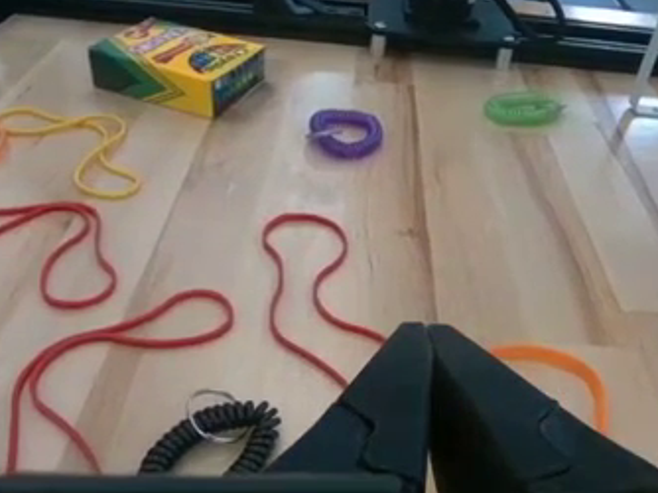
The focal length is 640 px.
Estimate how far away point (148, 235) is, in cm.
32.1
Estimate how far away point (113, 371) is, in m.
0.253
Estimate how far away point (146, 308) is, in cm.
28.2
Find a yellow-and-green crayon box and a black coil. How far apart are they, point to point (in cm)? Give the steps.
Yellow-and-green crayon box: at (186, 68), depth ≈ 41.7 cm
Black coil: at (225, 419), depth ≈ 23.2 cm
Offset across the image ≈ 19.1 cm
Depth offset = 41.7 − 23.2 = 18.5 cm
Distance = √(offset across the image² + depth offset²) = √(19.1² + 18.5²) = 26.6 cm
